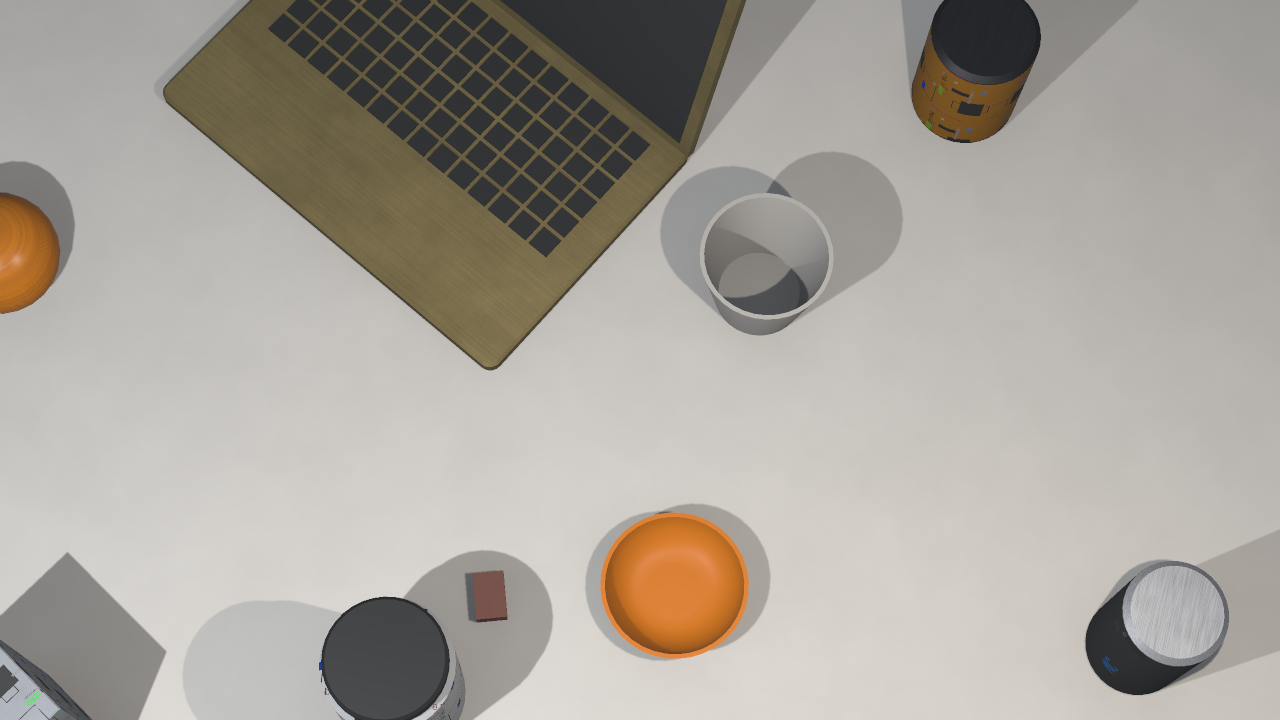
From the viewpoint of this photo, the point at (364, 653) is 1.4 meters away.
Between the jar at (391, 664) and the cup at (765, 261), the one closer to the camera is the jar.
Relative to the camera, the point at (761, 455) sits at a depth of 1.6 meters.
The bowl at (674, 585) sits 1.5 meters from the camera.
